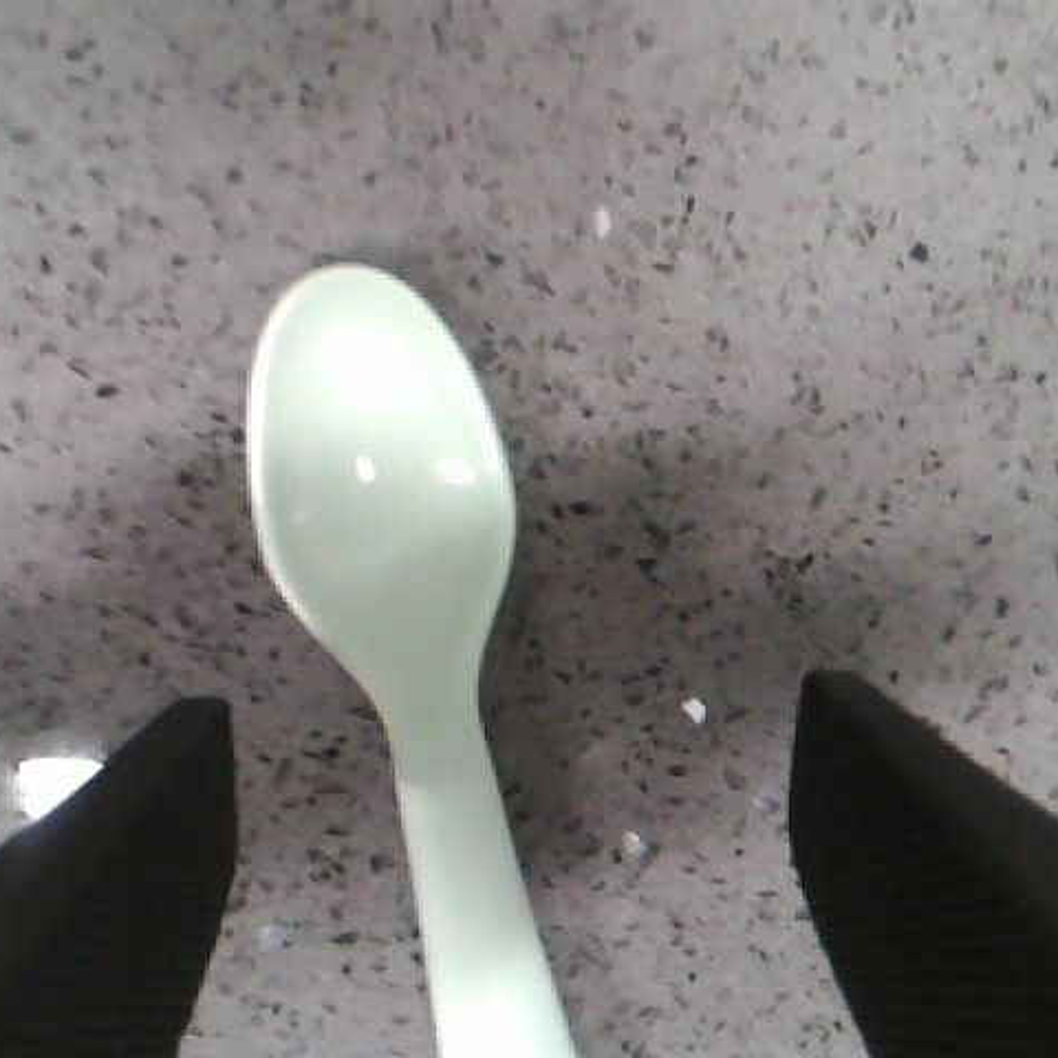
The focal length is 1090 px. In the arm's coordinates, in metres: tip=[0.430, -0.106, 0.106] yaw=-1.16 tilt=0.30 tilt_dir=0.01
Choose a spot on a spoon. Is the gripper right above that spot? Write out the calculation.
Spoon: at (380, 472)
Where the gripper would land: (480, 690)
Gap right in the image ~ -0.013 m
Gap up in the image ~ 0.030 m
Image right, in the arm's axes = (cos(yaw), sin(yaw)) = (cos(-1.16), sin(-1.16)) = (0.399, -0.917)
Image up, in the arm's axes = (-sin(yaw), cos(yaw)) = (0.917, 0.399)
Move = gap right * image right + gap up * image up = -0.013 * (0.399, -0.917) + 0.030 * (0.917, 0.399) = (0.022, 0.024) m
Goal = tip + move = (0.430, -0.106) + (0.022, 0.024) = (0.452, -0.082) m
Distance to move = sqrt(0.022**2 + 0.024**2) = 0.033 m
Lined up (within 0.02 m)? 0.033 >= 0.02, so no
